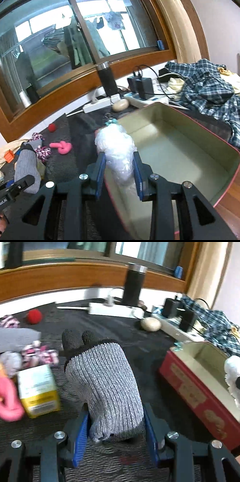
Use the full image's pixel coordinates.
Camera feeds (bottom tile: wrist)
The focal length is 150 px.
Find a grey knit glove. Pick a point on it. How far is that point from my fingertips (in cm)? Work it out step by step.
Where the fingertips would meet: pixel (116, 407), depth ≈ 13.1 cm
Grey knit glove: pixel (102, 386), depth ≈ 10.1 cm
Forward = object depth - fingertip depth = 10.1 - 13.1 = -3.0 cm
Right of the fingertips ≈ -0.9 cm
Down from the fingertips ≈ -2.2 cm
Total distance = √(forward² + right² + down²) = √((-3.0)² + (-0.9)² + (-2.2)²) = 3.8 cm
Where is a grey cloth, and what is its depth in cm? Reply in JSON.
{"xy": [10, 338], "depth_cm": 20.4}
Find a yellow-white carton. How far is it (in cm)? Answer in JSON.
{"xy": [39, 389], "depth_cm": 16.1}
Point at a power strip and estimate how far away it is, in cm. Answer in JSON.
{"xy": [112, 309], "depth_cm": 46.4}
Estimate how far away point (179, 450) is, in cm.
6.4
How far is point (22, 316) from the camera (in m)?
0.374
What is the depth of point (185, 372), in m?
0.235
